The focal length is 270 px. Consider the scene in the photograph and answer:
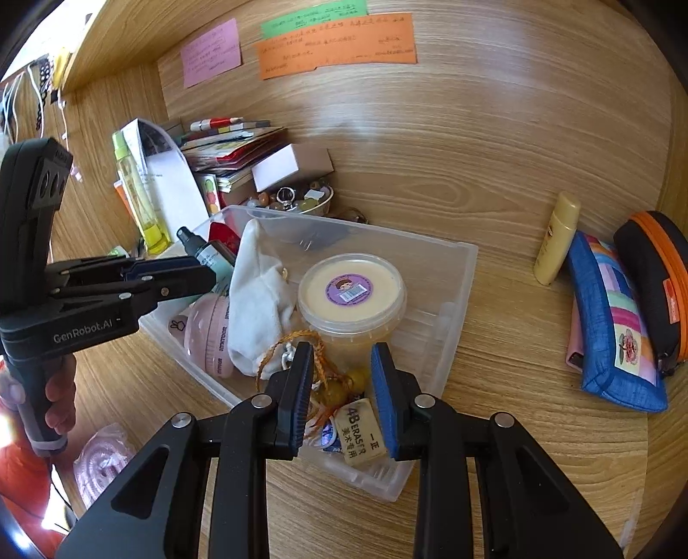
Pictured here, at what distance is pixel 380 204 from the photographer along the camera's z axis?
32.8cm

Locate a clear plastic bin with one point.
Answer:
[456,301]

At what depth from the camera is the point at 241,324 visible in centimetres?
14.3

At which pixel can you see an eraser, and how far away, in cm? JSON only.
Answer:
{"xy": [358, 432], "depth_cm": 13.4}

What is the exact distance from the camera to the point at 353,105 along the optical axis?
10.18 inches

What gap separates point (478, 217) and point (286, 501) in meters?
0.331

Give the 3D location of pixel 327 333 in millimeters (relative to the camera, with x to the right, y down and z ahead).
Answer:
(-7, 26, 146)

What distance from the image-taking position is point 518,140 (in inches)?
7.84

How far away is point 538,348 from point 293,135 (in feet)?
1.243

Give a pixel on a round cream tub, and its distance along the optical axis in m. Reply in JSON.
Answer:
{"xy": [350, 288], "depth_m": 0.166}

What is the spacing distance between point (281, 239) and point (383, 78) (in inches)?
8.39

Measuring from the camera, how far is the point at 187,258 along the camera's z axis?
0.175m

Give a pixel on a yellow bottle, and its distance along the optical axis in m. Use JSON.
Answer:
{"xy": [556, 241], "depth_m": 0.199}

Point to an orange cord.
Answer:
(339, 387)

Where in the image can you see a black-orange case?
(657,275)

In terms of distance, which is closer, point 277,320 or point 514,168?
point 277,320

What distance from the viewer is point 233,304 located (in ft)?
0.483

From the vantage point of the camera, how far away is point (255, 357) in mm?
144

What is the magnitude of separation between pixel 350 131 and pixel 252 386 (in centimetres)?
29.3

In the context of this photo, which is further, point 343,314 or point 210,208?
point 210,208

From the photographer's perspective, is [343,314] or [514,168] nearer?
[343,314]

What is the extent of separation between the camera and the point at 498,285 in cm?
24.6

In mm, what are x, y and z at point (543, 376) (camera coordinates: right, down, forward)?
(168, 75, 163)
